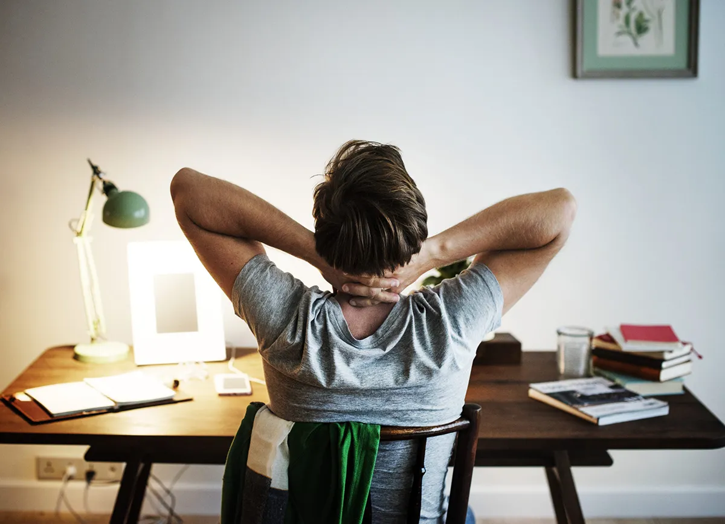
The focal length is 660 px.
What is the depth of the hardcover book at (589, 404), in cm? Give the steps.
Edge pixels: (528, 391), (668, 409)
Actual span: about 36.2 cm
Apparent span = sqrt((668 - 528)^2 + (409 - 391)^2) = 141 px
Distance = focal length * actual span / apparent span = 660 * 36.2 / 141 = 169.4 cm
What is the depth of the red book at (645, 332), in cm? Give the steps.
Edge pixels: (621, 333), (676, 334)
Actual span: about 15.7 cm
Apparent span = sqrt((676 - 621)^2 + (334 - 333)^2) = 55 px
Distance = focal length * actual span / apparent span = 660 * 15.7 / 55 = 188.4 cm
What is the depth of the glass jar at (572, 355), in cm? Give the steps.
Edge pixels: (574, 326), (574, 377)
Actual span: about 15.3 cm
Apparent span = 377 - 326 = 51 px
Distance = focal length * actual span / apparent span = 660 * 15.3 / 51 = 198.0 cm
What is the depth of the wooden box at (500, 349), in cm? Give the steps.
Edge pixels: (476, 351), (522, 351)
Actual span: about 14.4 cm
Apparent span = 522 - 476 = 46 px
Distance = focal length * actual span / apparent span = 660 * 14.4 / 46 = 206.6 cm
